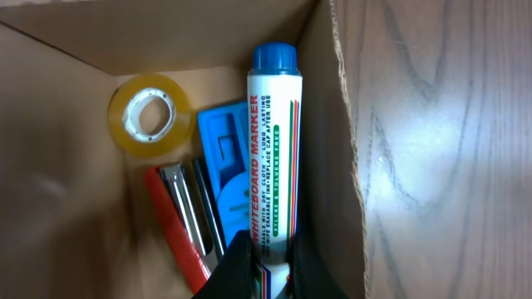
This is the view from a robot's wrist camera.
Q: the yellow tape roll @ (x=148, y=87) how wide
Answer in mm. No need to be exact.
A: 55
Q: What's the distance to the yellow tape roll @ (x=148, y=87) from the camera position, in mm? No need to be exact.
A: 179
Q: Tell me how far it is between the yellow tape roll @ (x=148, y=87) and the box @ (x=86, y=250). Answer in mm. No need to be exact.
A: 104
